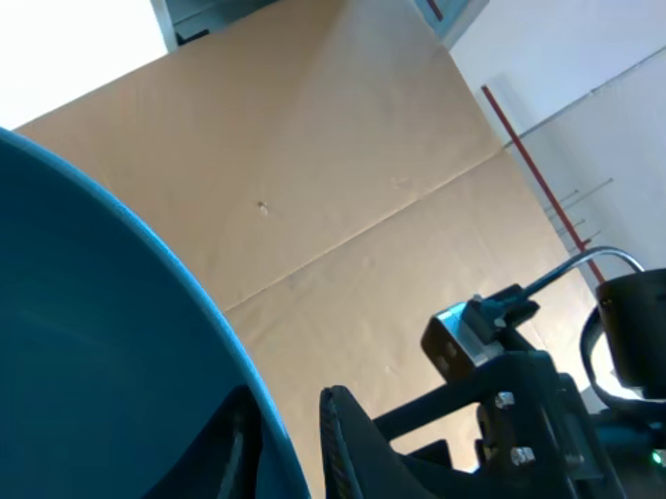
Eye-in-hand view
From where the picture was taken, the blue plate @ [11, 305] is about five inches away.
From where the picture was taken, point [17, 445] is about five inches away.
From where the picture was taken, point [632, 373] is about ten inches away.
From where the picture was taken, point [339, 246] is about twenty-eight inches away.
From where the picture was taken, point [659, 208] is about one hundred two inches away.
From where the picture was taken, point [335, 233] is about twenty-eight inches away.
